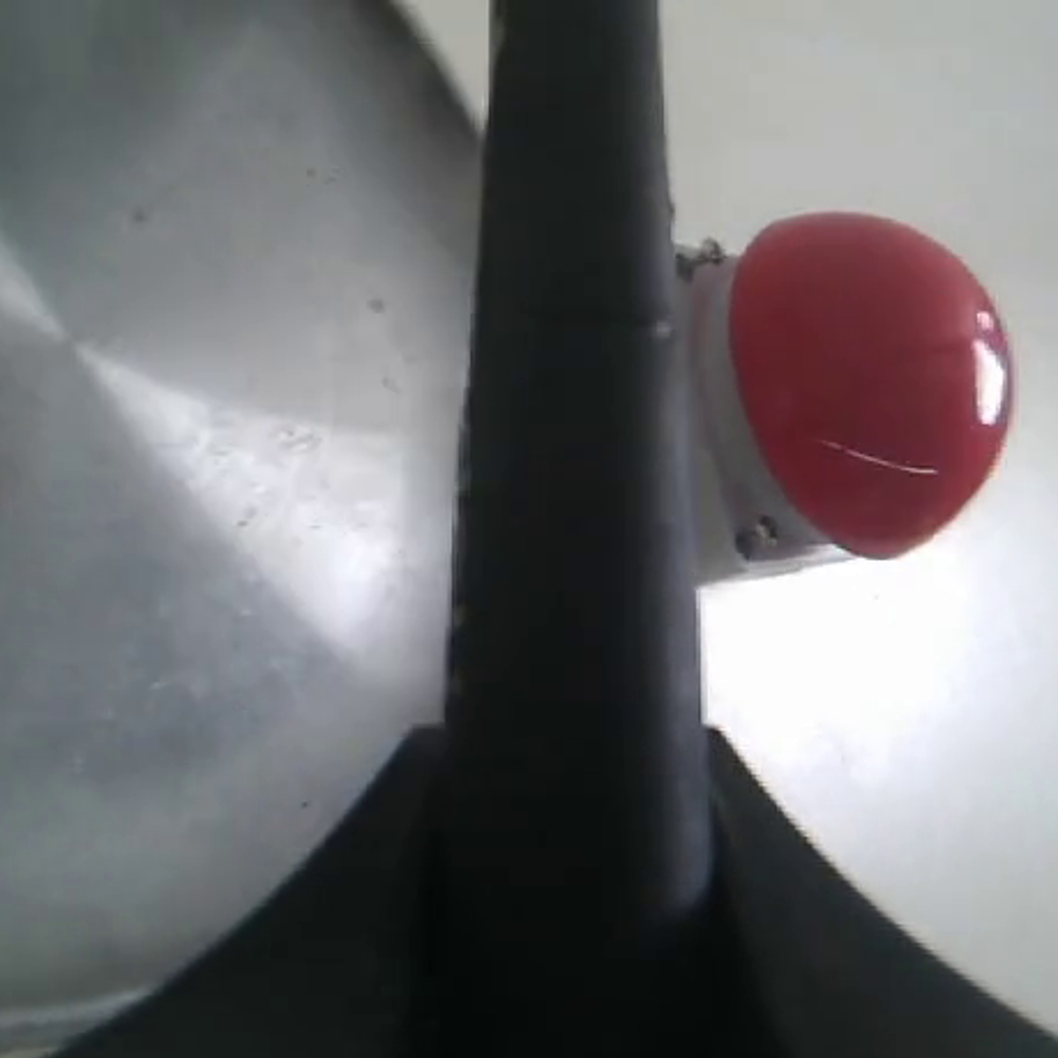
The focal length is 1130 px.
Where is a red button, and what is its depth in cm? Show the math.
Position in the image: (870, 346)
Edge pixels: (823, 214), (930, 536)
Span in pixels = sqrt((930 - 823)^2 + (536 - 214)^2) = 339 px
Physical span: about 8.5 cm
Distance = focal length * physical span / span in pixels = 1130 * 8.5 / 339 = 28.3 cm
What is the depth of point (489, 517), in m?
0.098
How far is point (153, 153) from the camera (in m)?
0.208
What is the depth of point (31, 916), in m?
0.160
